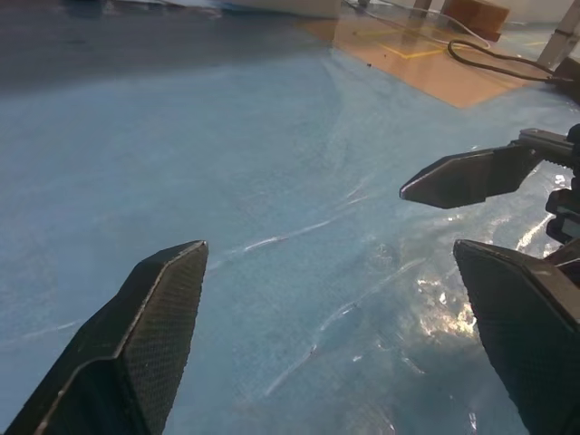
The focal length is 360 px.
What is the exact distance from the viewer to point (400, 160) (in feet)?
1.061

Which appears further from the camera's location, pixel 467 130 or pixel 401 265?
pixel 467 130

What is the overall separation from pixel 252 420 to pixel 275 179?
16.6cm

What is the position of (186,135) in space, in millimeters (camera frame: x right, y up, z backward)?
(-87, 71, -291)

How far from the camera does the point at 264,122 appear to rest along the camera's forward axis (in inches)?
13.09

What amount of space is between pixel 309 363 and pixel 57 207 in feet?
0.556

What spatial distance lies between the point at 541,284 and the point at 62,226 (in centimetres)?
21.8

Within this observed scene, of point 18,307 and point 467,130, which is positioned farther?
point 467,130

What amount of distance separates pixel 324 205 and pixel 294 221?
0.031 meters

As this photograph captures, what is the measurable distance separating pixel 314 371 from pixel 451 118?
37.7 centimetres

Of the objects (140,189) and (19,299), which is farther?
(140,189)

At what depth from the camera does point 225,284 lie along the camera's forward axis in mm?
186

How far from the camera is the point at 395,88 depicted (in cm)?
46.7

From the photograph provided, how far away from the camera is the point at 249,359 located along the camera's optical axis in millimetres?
158

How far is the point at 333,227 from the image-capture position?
0.770 ft

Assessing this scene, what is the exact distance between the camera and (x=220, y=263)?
0.195m

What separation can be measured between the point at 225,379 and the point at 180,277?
85mm

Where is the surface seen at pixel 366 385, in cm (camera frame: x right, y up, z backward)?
(3.3, -7.4, -15.8)

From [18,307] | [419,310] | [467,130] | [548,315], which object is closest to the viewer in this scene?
[548,315]

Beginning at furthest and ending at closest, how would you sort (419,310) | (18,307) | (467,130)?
(467,130) > (419,310) > (18,307)

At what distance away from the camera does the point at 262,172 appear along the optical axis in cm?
26.8

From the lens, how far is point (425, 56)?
609mm

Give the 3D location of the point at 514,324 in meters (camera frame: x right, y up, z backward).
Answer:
(0.048, -0.022, -0.075)
